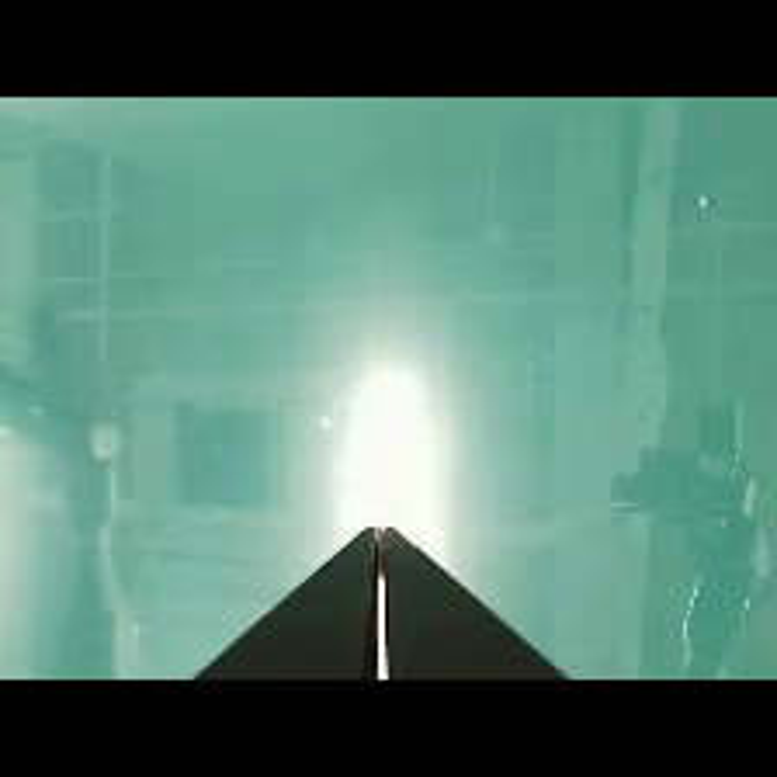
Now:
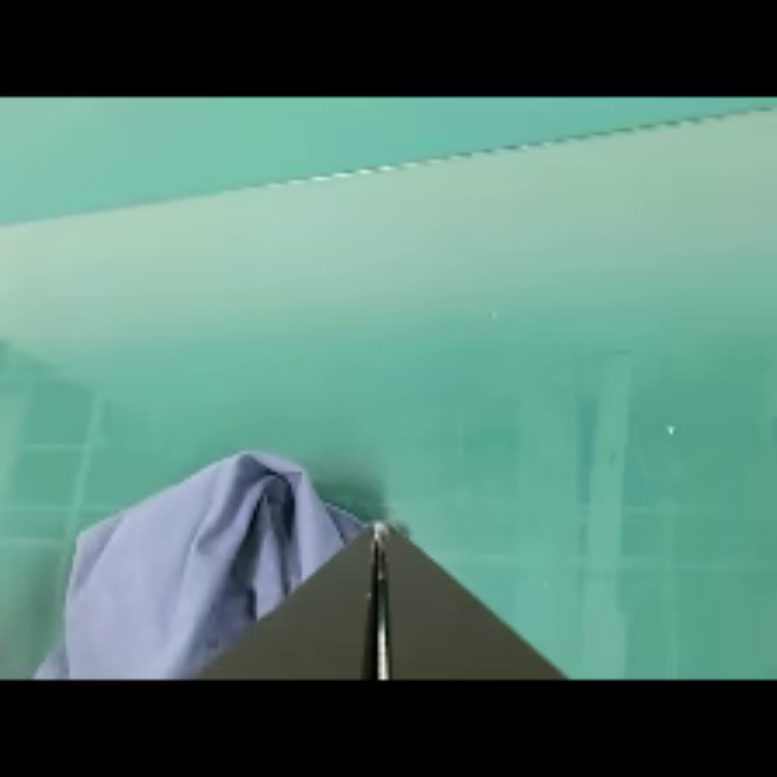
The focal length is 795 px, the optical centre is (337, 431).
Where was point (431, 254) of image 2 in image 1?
out of view
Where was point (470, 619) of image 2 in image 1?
on the gripper
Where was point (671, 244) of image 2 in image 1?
out of view
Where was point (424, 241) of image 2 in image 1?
out of view
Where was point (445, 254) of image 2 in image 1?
out of view
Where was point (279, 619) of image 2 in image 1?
on the gripper
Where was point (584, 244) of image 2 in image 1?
out of view
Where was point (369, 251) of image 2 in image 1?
out of view
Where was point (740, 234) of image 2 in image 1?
out of view
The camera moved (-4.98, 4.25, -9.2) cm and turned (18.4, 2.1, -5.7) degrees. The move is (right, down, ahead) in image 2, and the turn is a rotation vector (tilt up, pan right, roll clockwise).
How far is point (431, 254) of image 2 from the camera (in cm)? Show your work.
In image 1: out of view, so can't triangulate
Estimated depth ≈ 65.5 cm
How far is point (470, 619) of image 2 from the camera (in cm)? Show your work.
In image 1: it moves with the camera, so can't triangulate
Estimated depth ≈ 12.0 cm
